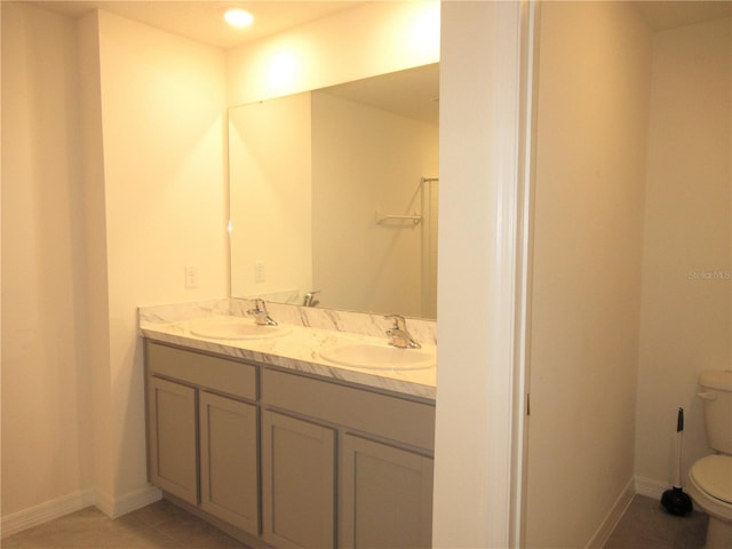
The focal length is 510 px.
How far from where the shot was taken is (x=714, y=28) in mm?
2340

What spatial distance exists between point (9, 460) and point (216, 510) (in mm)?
984

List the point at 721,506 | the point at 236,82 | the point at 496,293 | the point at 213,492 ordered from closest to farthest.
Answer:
1. the point at 496,293
2. the point at 721,506
3. the point at 213,492
4. the point at 236,82

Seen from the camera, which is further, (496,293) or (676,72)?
(676,72)

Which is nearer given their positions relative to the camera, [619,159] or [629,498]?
[619,159]

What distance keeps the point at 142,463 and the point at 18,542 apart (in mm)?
568

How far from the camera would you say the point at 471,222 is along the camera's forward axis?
3.78 ft

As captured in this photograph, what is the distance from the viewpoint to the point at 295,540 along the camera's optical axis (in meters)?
1.92

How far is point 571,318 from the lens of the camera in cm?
167

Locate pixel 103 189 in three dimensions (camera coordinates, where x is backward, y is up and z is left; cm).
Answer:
(-237, 40, 123)

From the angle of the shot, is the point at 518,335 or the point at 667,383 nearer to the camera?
the point at 518,335

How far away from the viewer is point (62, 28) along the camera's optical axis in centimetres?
238

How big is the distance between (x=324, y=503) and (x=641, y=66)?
234cm

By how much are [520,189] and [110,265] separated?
202 cm

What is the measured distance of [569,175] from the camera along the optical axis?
5.22ft

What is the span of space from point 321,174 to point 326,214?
202 mm

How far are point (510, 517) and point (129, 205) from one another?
2.16m

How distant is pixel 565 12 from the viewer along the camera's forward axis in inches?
59.4

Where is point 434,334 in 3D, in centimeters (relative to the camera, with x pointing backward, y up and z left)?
(-215, -25, -29)

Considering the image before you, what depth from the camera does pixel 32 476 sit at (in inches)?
93.5

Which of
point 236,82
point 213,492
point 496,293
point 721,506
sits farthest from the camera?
point 236,82

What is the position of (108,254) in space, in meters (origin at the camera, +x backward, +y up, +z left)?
(-2.39, 0.09, 1.22)

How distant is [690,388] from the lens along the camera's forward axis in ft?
8.23
